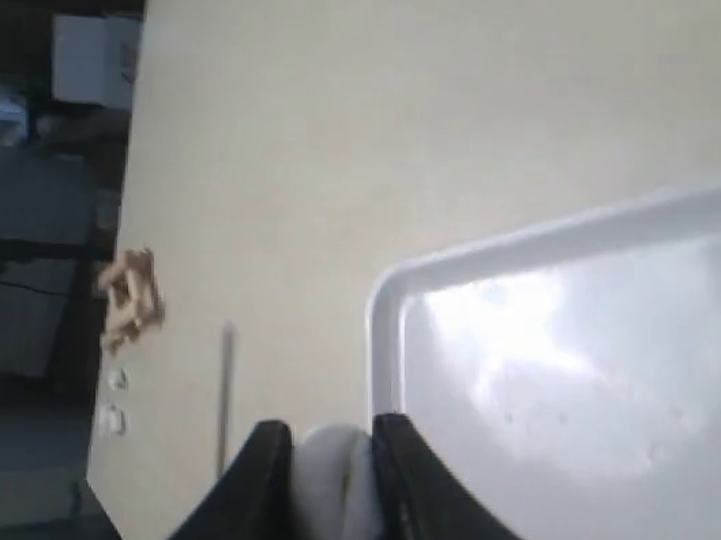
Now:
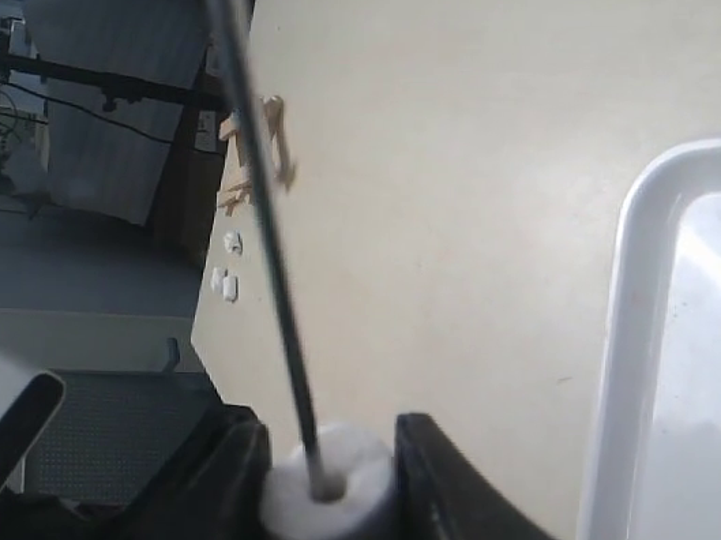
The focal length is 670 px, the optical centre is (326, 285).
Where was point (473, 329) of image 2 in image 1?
[297, 419]
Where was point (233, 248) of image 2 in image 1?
[118, 385]
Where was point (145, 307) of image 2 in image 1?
[47, 462]
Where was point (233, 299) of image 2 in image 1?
[121, 431]
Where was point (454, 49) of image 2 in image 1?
[264, 205]
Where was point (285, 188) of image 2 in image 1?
[159, 326]
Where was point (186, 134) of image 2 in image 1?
[81, 285]
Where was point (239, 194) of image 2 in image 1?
[120, 335]
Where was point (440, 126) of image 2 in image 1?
[261, 263]
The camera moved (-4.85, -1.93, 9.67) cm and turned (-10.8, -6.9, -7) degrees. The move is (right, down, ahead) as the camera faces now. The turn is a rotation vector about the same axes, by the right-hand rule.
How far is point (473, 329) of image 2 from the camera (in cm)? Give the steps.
Match in image 1: (297, 419)
Lens distortion: small
Without the rotation = (297, 419) rotated by (10.8, 6.9, 7) degrees = (369, 292)
Parallax in x = 369 - 473 = -104 px
Pixels from centre = 369 - 326 = 43 px
Depth = (focal length * move right - pixels from centre * move ahead) / parallax = (670 * (-4.85) - 43 * 9.67) / (-104) = (-3249.5 - 415.81) / (-104) = -3665.31 / (-104) = 35.2 cm
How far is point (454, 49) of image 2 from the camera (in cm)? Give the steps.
Match in image 1: (264, 205)
Lens distortion: small
Without the rotation = (264, 205) rotated by (10.8, 6.9, 7) degrees = (363, 71)
Parallax in x = 363 - 454 = -91 px
Pixels from centre = 363 - 326 = 37 px
Depth = (focal length * move right - pixels from centre * move ahead) / parallax = (670 * (-4.85) - 37 * 9.67) / (-91) = (-3249.5 - 357.79) / (-91) = -3607.29 / (-91) = 39.6 cm
